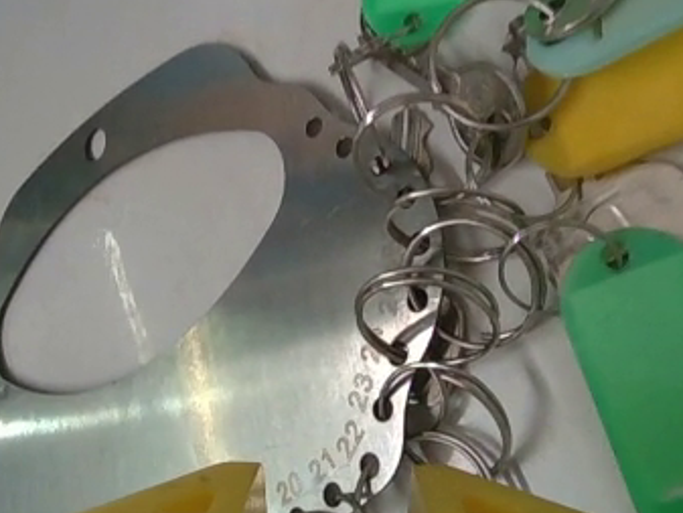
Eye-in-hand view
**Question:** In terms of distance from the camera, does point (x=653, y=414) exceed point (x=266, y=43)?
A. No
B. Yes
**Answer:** A

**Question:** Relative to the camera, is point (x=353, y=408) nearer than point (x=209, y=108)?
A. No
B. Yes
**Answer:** B

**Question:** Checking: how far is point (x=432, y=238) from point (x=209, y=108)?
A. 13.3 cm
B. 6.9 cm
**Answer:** B

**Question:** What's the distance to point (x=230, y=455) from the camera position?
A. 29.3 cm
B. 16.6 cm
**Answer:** B

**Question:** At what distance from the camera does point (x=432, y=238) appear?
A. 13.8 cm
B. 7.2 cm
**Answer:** A

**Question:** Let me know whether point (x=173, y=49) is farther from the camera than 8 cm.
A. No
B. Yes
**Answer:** B

